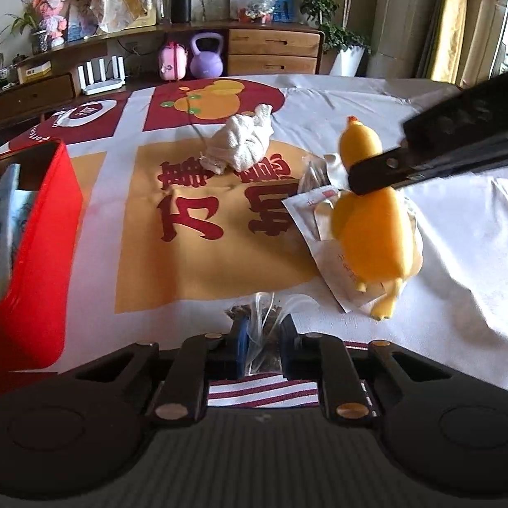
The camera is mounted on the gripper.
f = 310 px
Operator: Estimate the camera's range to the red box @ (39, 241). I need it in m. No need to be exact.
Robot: 0.16 m
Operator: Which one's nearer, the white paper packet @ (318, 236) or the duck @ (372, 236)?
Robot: The duck
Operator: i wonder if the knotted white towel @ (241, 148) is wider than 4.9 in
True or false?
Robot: False
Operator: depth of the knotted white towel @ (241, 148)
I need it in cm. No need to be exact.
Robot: 28 cm
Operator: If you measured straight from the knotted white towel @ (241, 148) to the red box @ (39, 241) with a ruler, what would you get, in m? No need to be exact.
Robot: 0.19 m
